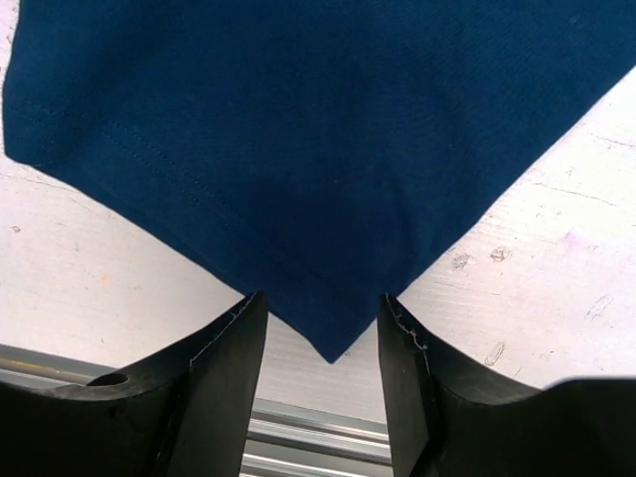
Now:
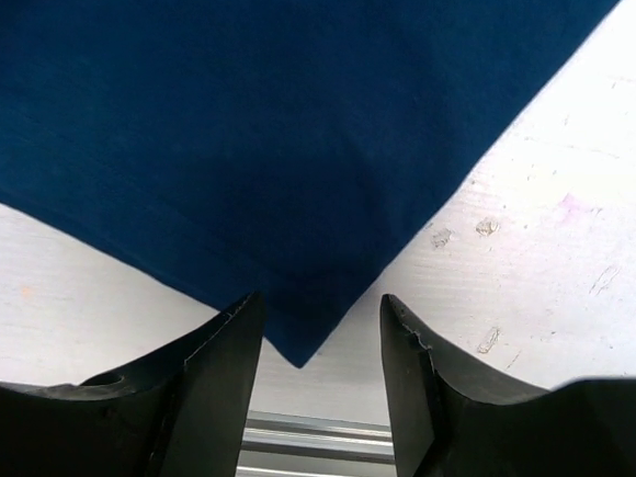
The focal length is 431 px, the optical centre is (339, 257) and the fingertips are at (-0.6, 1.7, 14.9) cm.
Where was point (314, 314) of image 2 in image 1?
[348, 317]
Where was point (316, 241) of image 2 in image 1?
[355, 255]
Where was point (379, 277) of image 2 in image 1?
[405, 291]
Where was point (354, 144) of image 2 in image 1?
[397, 178]
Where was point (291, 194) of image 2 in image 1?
[340, 215]
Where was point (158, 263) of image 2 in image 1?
[222, 264]
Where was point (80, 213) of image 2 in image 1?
[164, 216]
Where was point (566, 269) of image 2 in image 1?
[565, 295]
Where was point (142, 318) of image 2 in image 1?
[196, 311]
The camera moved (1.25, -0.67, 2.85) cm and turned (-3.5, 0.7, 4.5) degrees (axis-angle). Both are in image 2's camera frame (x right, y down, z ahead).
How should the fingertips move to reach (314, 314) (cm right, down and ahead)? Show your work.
Same point in image 1: (348, 317)
Lens distortion: small
Without the rotation = (348, 317) rotated by (3.5, -0.7, -4.5) degrees = (346, 290)
Parallax in x = 346 - 314 = 32 px
Pixels from centre = 346 - 339 = 7 px
Depth = (focal length * move right - pixels from centre * move ahead) / parallax = (431 * 1.25 - 7 * 2.85) / 32 = (538.75 - 19.95) / 32 = 518.8 / 32 = 16.2 cm
Right of the camera = (x - centre x) * depth / focal length = (314 - 339) * 16.2 / 431 = -0.9 cm
Down from the camera = (y - centre y) * depth / focal length = (314 - 257) * 16.2 / 431 = 2.1 cm
From the fingertips = (right, down, depth) - fingertips = (-0.9, 2.1, 16.2) - (-0.6, 1.7, 14.9) = (-0.3, 0.4, 1.3) cm
Is that point where the fingertips would close? maybe
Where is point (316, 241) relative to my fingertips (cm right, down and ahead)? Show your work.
Same point in image 1: (355, 255)
Lens distortion: small
Without the rotation = (355, 255) rotated by (3.5, -0.7, -4.5) degrees = (349, 228)
Parallax in x = 349 - 316 = 33 px
Pixels from centre = 349 - 339 = 10 px
Depth = (focal length * move right - pixels from centre * move ahead) / parallax = (431 * 1.25 - 10 * 2.85) / 33 = (538.75 - 28.5) / 33 = 510.25 / 33 = 15.5 cm
Right of the camera = (x - centre x) * depth / focal length = (316 - 339) * 15.5 / 431 = -0.8 cm
Down from the camera = (y - centre y) * depth / focal length = (241 - 257) * 15.5 / 431 = -0.6 cm
From the fingertips = (right, down, depth) - fingertips = (-0.8, -0.6, 15.5) - (-0.6, 1.7, 14.9) = (-0.2, -2.3, 0.6) cm
Is that point where the fingertips would close? no
